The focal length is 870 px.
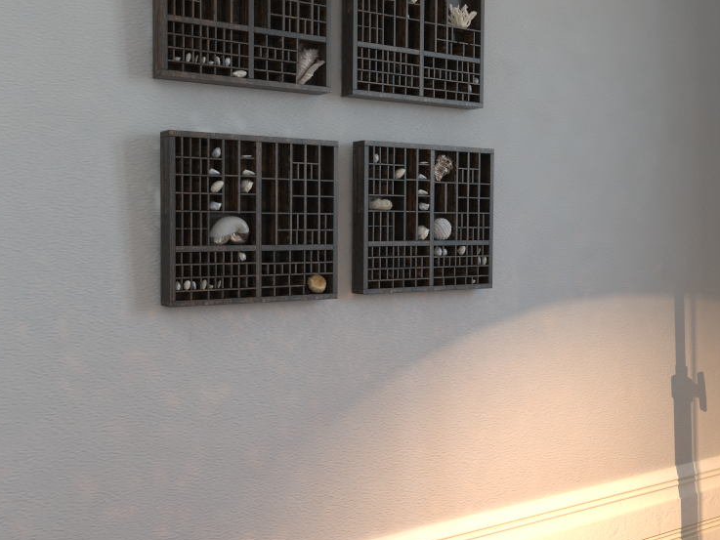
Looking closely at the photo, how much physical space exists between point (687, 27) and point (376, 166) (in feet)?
5.19

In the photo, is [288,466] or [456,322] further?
[456,322]

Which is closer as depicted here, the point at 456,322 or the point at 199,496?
the point at 199,496

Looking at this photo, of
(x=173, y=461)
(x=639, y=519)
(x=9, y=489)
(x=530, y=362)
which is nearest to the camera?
(x=9, y=489)

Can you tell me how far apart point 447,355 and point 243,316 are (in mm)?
684

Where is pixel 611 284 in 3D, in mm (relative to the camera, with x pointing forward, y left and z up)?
(2976, -858, -50)

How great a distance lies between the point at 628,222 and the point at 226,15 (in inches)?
64.0

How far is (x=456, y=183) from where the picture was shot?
2492mm

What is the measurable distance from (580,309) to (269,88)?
133cm

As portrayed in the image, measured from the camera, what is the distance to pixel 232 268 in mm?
2104

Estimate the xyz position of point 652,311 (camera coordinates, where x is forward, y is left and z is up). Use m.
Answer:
(3.10, -1.04, -0.15)

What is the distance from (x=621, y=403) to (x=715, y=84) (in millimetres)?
1294

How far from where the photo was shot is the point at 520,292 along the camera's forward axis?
2734 millimetres

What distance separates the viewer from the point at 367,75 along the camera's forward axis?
7.68 feet

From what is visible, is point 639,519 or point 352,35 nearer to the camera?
point 352,35

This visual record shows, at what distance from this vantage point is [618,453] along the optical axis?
2.99 m

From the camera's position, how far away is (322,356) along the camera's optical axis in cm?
232

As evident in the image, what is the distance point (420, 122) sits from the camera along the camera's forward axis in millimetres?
2513

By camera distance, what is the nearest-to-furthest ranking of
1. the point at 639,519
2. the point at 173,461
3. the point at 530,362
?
the point at 173,461 → the point at 530,362 → the point at 639,519

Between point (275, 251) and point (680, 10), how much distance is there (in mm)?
1931

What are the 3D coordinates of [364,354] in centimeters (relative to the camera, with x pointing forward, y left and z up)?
(240, -1, -23)

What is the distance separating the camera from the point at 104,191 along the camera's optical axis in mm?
1990

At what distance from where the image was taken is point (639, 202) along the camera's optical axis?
306cm
